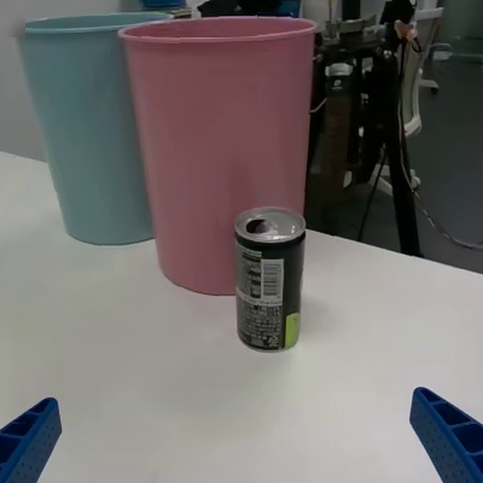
Q1. What's the physical length of the can (m)? Just the number.
A1. 0.111

Q2. What's the physical length of the pink bin (m)? Just the number.
A2. 0.266

Q3. Estimate the can's real width, not how big it looks in the image. (Unit: m) Just the number.
A3. 0.047

Q4. In this image, is the pink bin narrower than 0.07 metres?
A4. No

Q5. depth of the can
(Unit: m) Just the number.
A5. 0.328

